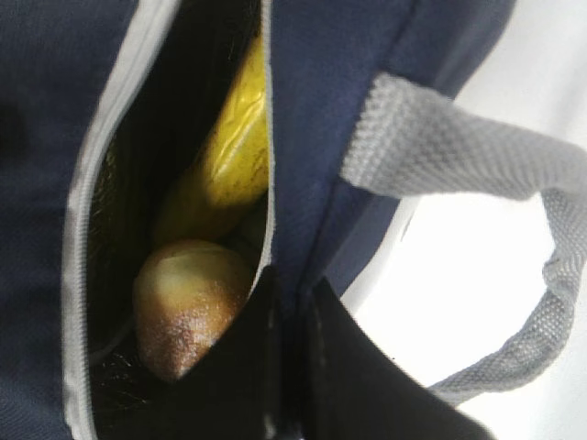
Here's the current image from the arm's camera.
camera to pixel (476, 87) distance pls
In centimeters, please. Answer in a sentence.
The depth is 28 cm.
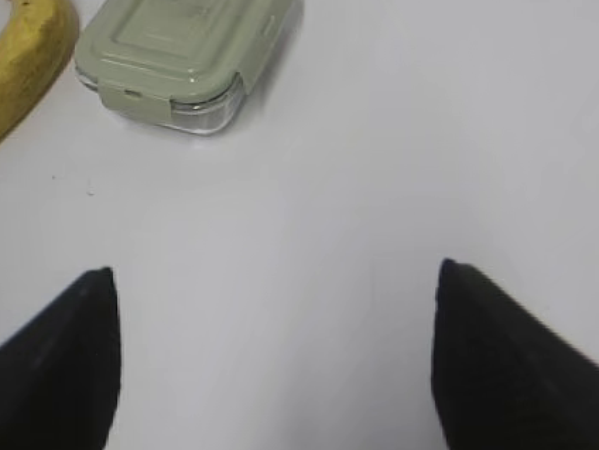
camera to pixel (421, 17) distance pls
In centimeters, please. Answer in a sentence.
The depth is 45 cm.
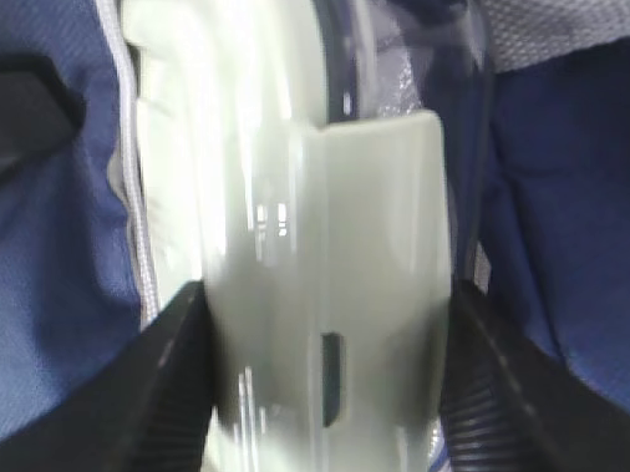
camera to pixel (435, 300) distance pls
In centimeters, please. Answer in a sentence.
The depth is 10 cm.
